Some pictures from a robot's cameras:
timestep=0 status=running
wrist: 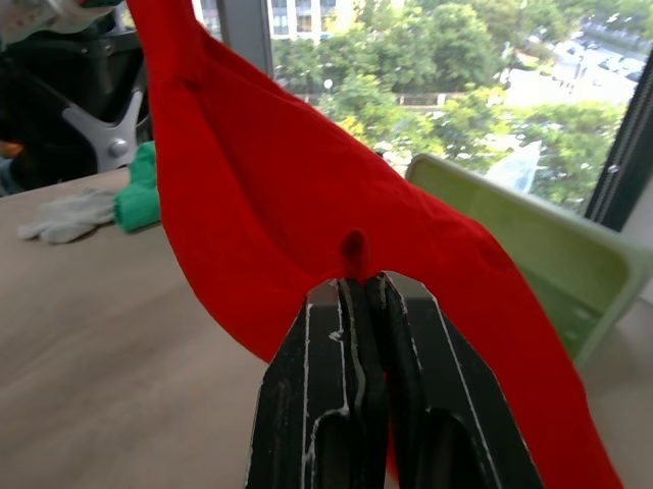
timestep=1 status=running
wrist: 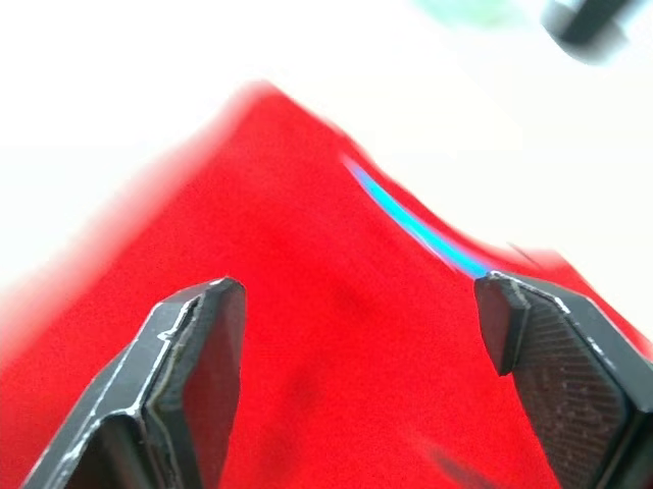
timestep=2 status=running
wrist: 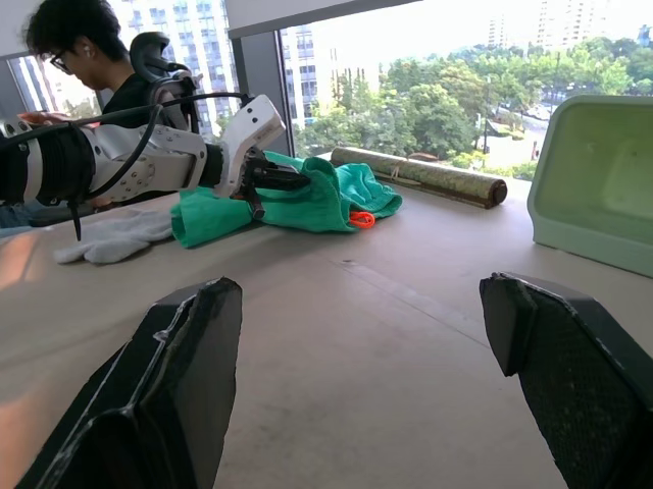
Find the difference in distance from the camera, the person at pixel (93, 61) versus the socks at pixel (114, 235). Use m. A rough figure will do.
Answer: 0.40
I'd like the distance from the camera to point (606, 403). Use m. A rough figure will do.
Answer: 0.06
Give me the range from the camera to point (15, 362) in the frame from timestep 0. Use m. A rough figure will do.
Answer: 0.40
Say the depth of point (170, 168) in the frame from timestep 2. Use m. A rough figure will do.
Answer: 0.40
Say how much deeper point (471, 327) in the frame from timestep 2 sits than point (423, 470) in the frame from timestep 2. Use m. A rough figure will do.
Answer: 0.10
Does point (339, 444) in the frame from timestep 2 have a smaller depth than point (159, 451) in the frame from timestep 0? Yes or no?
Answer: yes
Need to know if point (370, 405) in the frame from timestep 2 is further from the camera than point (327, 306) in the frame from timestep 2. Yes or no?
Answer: no
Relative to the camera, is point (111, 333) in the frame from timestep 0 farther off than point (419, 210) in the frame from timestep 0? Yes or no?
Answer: yes
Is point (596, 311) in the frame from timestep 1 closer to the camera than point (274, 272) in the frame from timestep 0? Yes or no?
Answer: yes
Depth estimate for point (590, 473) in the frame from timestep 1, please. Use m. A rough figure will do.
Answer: 0.06
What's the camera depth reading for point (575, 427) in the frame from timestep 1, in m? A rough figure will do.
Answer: 0.07
